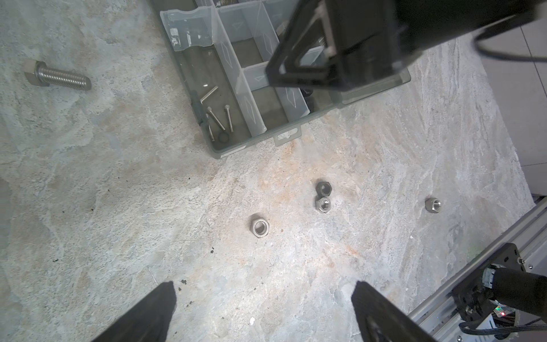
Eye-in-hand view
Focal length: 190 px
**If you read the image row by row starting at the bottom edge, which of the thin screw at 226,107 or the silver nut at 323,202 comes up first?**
the silver nut

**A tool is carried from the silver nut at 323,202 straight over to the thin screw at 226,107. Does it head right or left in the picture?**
left

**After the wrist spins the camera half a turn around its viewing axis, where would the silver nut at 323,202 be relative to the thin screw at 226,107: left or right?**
left

